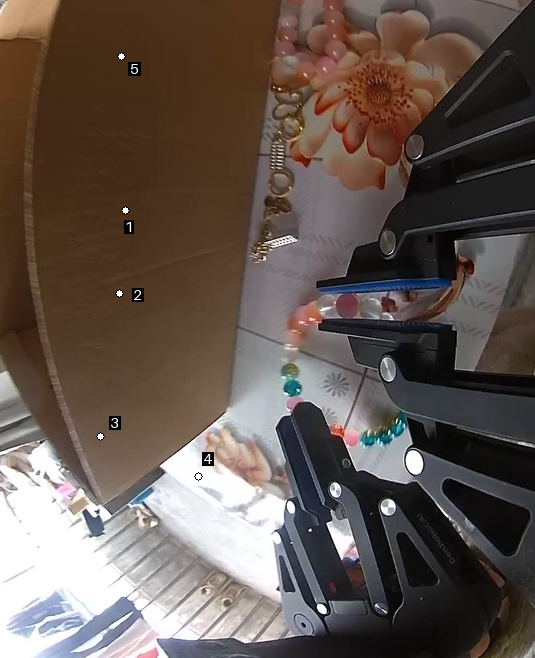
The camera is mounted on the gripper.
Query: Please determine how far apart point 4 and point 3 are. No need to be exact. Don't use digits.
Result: Twenty centimetres.
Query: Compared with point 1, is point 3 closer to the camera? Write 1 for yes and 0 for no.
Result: 0
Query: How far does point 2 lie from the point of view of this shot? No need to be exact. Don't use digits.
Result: Eleven centimetres.
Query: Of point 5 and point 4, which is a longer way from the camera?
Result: Point 4.
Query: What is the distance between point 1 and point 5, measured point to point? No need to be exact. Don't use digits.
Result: Six centimetres.
